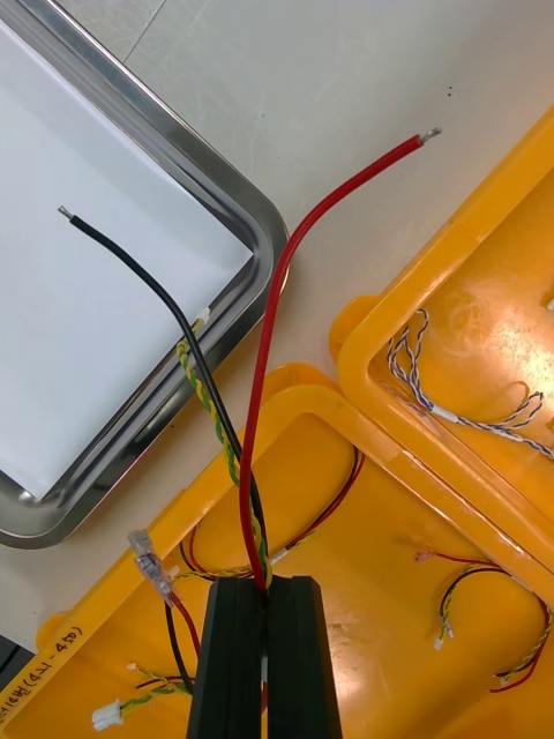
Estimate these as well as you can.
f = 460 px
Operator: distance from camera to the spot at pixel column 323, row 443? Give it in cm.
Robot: Roughly 29.6 cm
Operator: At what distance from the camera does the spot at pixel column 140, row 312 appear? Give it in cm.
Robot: Roughly 26.7 cm
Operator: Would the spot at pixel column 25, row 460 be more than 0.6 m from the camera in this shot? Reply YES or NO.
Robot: NO
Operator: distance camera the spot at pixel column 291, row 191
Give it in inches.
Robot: Roughly 10.1 in
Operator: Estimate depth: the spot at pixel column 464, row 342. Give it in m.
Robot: Roughly 0.281 m
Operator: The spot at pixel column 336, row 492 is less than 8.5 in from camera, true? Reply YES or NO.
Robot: NO
